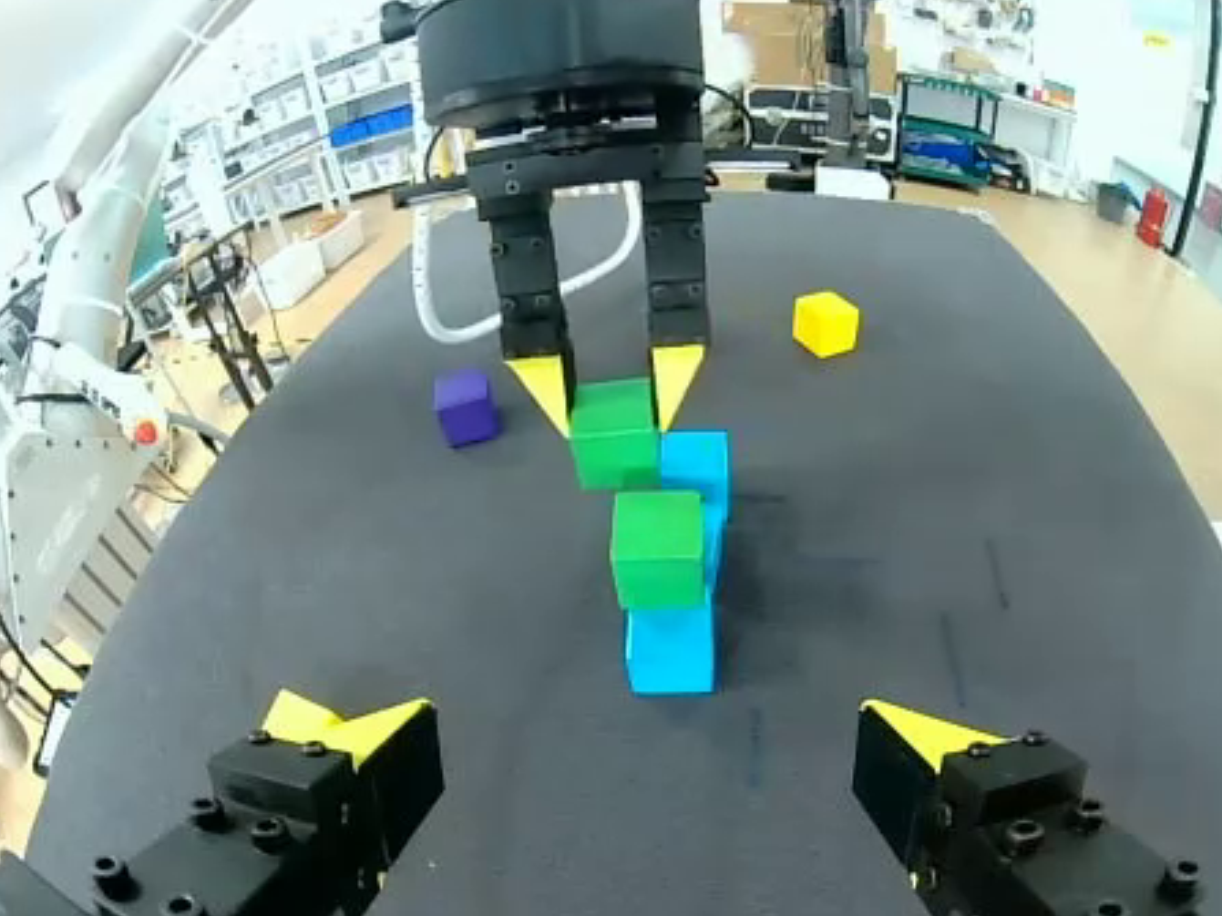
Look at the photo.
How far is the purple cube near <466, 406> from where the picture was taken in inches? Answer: It's 11.8 in away.
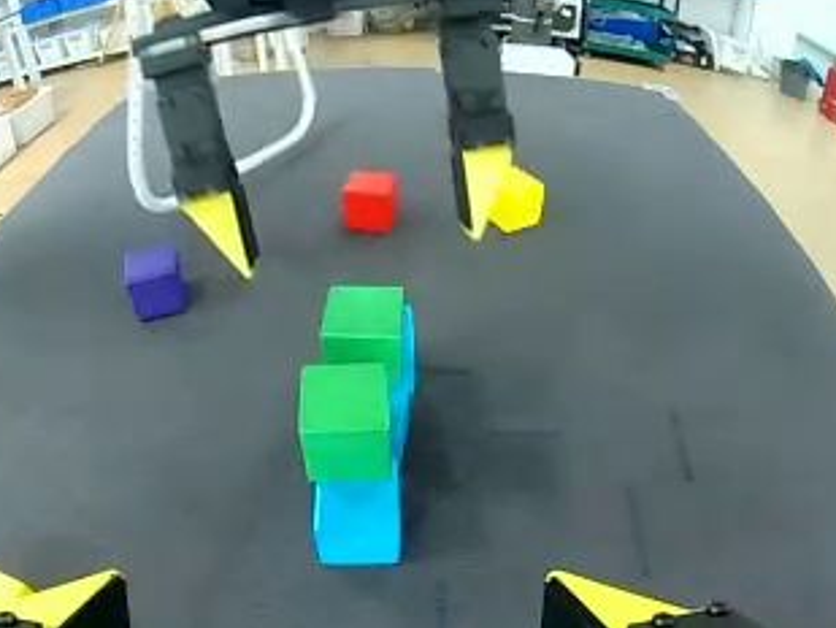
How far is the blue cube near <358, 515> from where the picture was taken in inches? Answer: It's 7.7 in away.
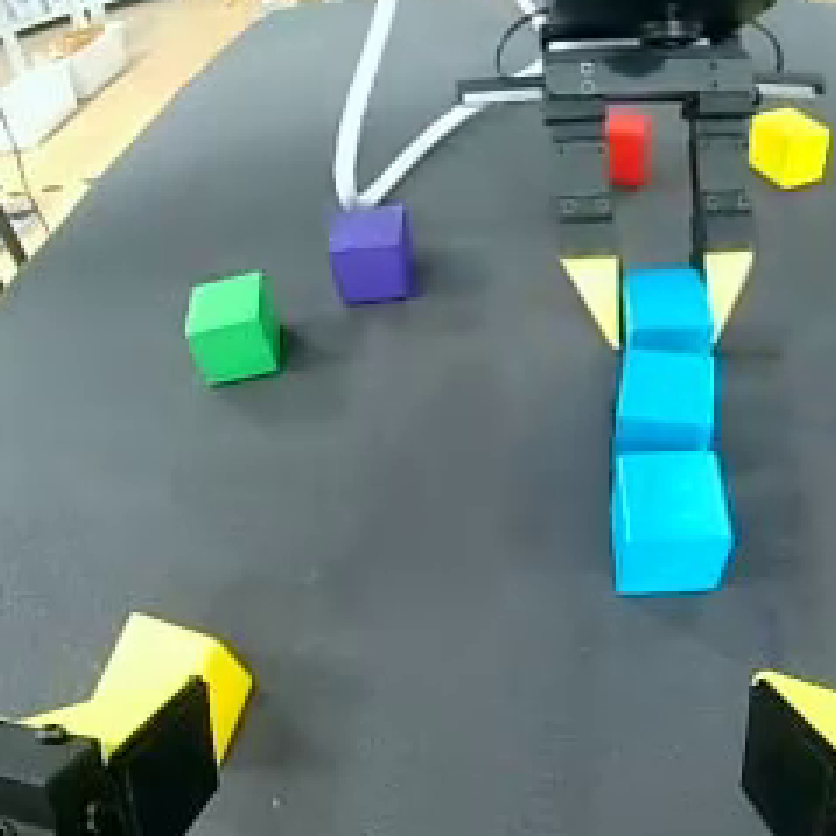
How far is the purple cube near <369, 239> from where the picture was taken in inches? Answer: It's 11.4 in away.
